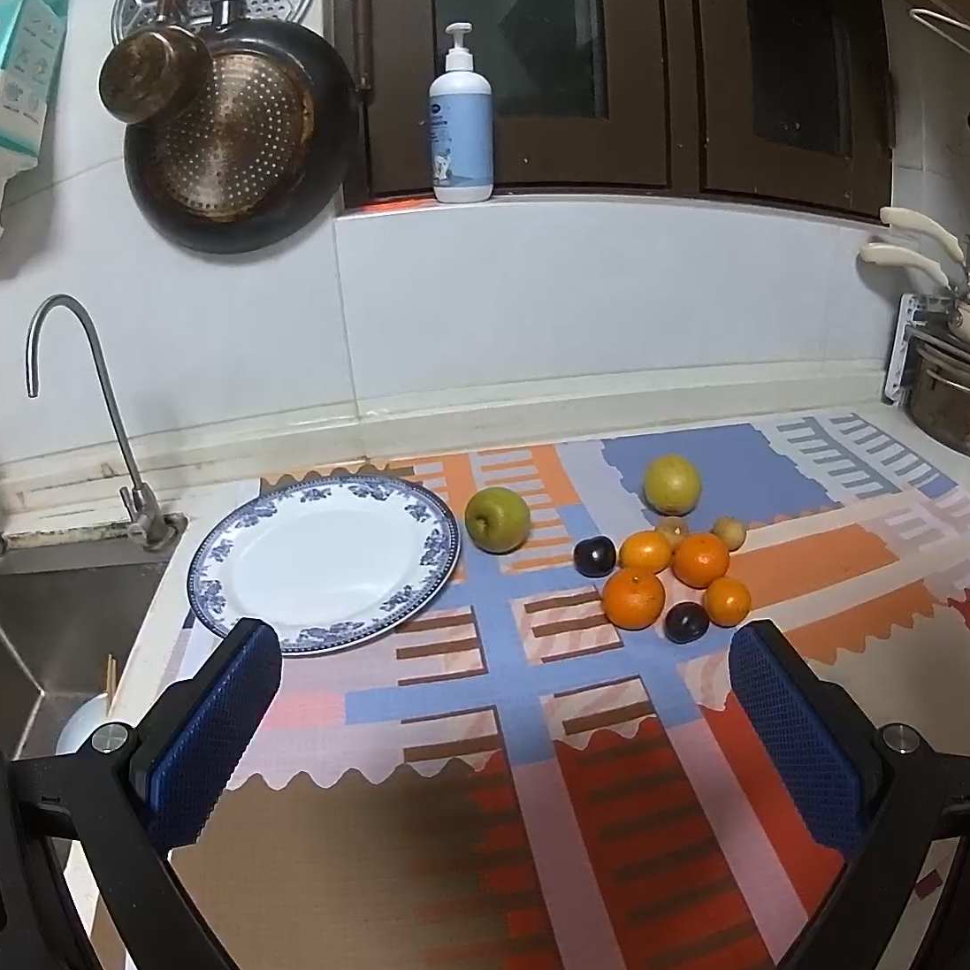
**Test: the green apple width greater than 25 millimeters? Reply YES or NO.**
YES

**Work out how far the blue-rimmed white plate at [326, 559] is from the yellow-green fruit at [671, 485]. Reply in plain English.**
Roughly 279 millimeters.

